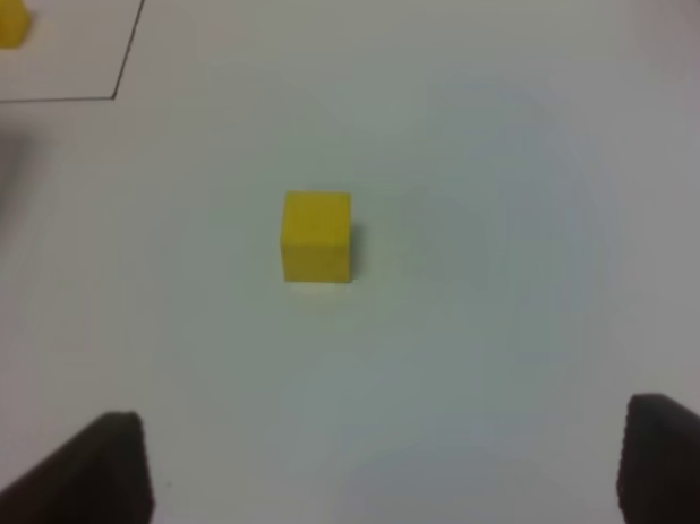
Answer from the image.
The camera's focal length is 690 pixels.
Say the depth of the spot at <418, 344>. (in cm) Leave out the unit.
=> 38.9
Find the distance between the spot at <418, 74> and the camera. (in cm) Leave out the unit.
=> 53.6
hey which is further back, the spot at <211, 161> or the spot at <322, 20>
=> spot at <322, 20>
Estimate how far from the lens the spot at <221, 223> is. (in cm) Leave out the unit.
=> 44.2
